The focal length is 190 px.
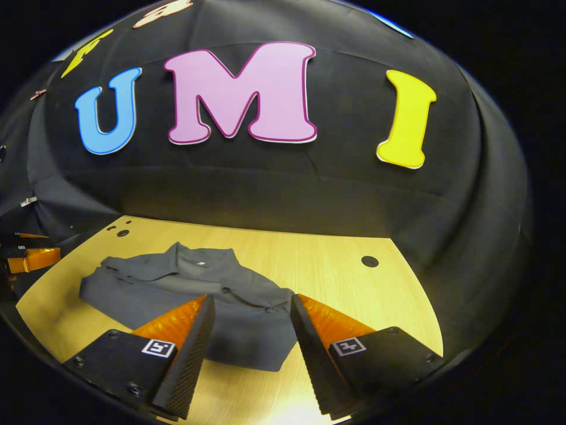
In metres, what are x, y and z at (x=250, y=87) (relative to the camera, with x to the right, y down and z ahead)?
(-0.053, -0.301, 0.314)

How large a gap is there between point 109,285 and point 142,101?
53.4 cm

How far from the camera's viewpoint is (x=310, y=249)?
1.677ft

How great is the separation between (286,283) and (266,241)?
171 mm

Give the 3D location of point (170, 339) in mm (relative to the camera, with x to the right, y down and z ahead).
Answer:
(-56, 79, 66)

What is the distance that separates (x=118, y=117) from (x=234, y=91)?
346mm

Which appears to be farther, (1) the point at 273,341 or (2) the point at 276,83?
(2) the point at 276,83

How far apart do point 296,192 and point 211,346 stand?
0.426m

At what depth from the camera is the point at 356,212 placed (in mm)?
521

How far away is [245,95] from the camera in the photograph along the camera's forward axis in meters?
0.326

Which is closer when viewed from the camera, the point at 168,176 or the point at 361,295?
the point at 361,295

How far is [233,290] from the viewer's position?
1.164 feet

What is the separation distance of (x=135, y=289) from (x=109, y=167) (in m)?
0.455

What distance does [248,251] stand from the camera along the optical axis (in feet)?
1.599

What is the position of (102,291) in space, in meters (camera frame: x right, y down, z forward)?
(-0.401, 0.210, 0.246)

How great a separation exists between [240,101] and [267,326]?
1.605ft

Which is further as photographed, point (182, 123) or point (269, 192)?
point (269, 192)

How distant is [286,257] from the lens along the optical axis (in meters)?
0.475

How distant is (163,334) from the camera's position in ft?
0.226

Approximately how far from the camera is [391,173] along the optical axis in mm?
435

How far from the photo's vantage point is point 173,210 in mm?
540
